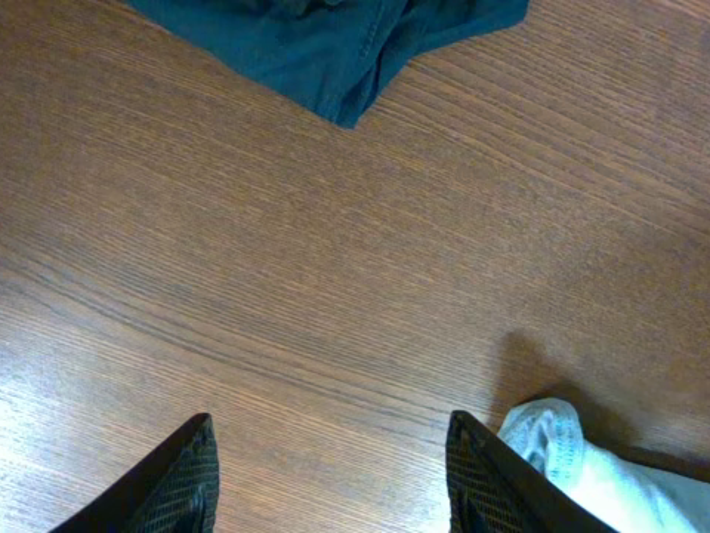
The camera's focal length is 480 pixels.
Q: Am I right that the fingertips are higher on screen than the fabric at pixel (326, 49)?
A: no
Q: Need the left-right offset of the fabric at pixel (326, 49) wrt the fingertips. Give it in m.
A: left 0.004m
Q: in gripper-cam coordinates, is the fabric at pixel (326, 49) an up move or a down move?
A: up
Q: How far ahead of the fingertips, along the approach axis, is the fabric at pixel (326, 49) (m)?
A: 0.165m
